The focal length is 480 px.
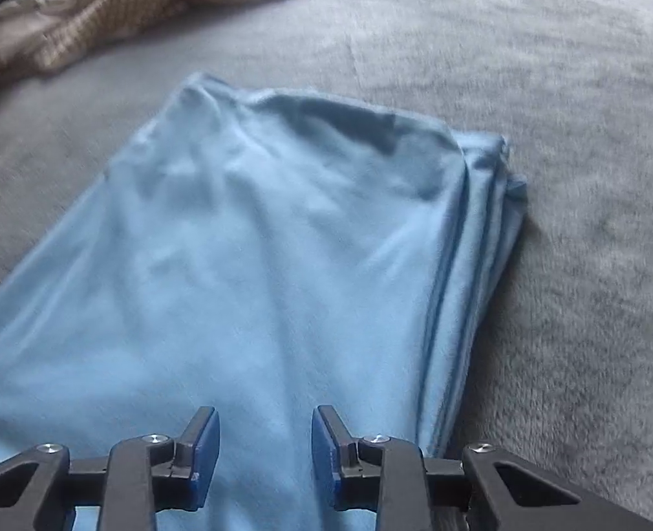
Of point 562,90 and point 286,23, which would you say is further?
point 286,23

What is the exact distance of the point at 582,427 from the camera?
171 millimetres

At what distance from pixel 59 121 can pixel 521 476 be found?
1.473 feet

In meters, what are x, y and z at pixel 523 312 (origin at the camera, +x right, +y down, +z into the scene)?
(0.092, 0.020, 0.212)

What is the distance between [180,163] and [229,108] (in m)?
0.062

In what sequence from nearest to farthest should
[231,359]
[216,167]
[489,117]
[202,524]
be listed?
[202,524] → [231,359] → [216,167] → [489,117]

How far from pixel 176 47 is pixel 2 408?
16.38 inches

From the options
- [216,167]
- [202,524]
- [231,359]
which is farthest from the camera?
[216,167]

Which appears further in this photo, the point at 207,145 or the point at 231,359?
the point at 207,145

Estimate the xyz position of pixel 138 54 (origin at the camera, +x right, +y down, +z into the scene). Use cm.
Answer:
(-20.0, -23.7, 46.9)

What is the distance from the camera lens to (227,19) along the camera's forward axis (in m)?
0.519

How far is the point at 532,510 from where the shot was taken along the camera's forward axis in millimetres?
63

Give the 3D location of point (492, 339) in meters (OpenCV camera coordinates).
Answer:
(0.074, 0.031, 0.204)

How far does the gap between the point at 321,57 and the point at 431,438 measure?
354 mm

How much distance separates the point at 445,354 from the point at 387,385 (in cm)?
2.7

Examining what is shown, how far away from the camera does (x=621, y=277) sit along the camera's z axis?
0.221 metres

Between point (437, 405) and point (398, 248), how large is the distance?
0.082 meters

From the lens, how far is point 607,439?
0.545 feet

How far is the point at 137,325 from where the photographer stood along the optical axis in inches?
8.36

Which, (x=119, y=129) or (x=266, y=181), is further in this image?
(x=119, y=129)

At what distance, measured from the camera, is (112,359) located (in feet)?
0.657

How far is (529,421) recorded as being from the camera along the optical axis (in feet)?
0.578

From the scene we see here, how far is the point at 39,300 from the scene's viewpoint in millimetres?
228
